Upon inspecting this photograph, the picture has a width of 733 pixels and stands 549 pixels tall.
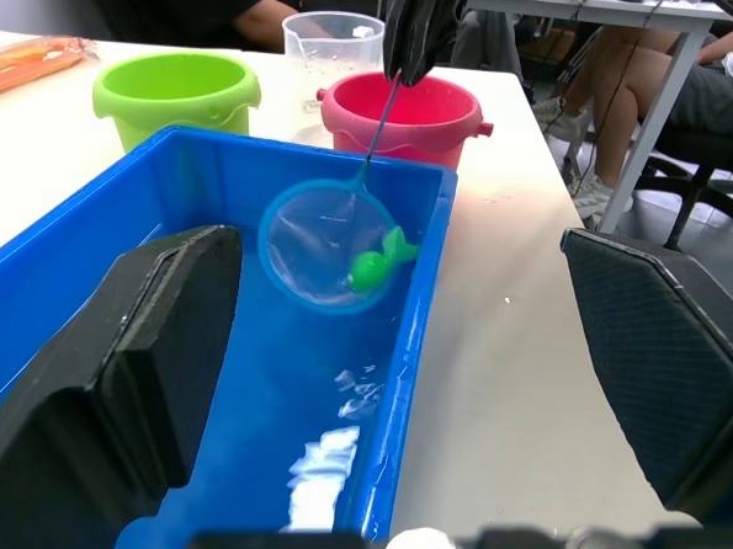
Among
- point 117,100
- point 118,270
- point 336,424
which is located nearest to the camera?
point 118,270

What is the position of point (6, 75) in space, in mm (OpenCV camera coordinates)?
(-408, -225, 551)

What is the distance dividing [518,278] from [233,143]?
0.212m

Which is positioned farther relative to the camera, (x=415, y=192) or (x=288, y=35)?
(x=288, y=35)

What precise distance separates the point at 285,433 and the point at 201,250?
0.170 m

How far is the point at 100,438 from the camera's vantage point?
0.059 metres

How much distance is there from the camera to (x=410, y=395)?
0.174 m

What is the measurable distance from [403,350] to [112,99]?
0.266 metres

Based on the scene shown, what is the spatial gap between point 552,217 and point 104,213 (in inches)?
13.08

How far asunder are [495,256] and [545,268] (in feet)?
0.119

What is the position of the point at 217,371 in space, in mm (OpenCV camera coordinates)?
(-26, 16, 84)

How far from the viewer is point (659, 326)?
0.069 metres

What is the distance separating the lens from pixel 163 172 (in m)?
0.308

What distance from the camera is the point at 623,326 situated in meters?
0.078

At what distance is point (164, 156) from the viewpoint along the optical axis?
30.7cm

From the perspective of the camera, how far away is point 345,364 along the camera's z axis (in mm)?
256

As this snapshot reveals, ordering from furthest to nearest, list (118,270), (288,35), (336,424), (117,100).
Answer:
(288,35), (117,100), (336,424), (118,270)

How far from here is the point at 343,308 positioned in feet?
0.896

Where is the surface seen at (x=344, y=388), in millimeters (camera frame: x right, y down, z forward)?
(-11, 57, 245)

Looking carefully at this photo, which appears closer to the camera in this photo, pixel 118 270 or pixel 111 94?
pixel 118 270

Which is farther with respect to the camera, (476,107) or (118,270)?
(476,107)

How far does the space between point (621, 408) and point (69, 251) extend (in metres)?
0.254

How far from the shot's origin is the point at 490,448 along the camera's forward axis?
235mm
